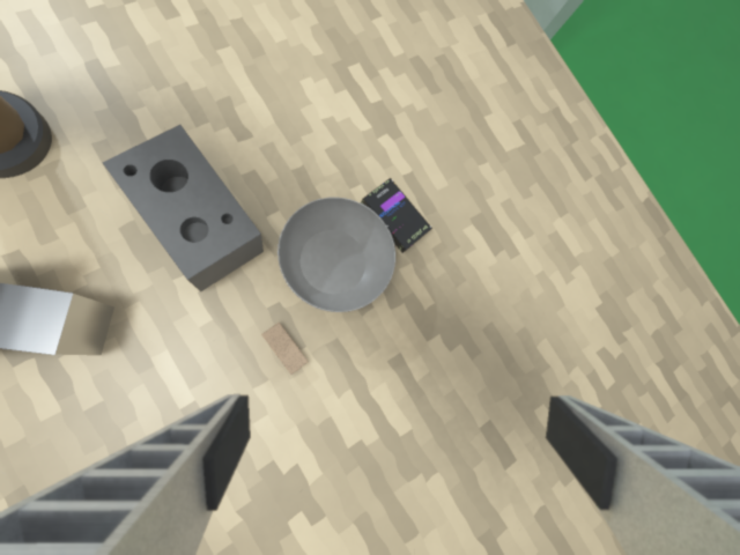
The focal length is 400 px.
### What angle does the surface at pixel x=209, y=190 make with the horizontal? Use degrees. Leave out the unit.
0

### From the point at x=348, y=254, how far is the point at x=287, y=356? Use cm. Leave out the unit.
13.6

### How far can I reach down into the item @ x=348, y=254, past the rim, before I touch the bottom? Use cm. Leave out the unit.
4.0

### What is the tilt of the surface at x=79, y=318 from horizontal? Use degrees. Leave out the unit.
90

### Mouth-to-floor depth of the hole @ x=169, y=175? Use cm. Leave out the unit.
3.8

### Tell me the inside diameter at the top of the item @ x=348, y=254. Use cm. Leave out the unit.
12.6

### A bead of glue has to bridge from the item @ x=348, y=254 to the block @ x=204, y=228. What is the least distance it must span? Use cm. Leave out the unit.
1.6

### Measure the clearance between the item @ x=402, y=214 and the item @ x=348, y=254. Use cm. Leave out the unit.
1.6

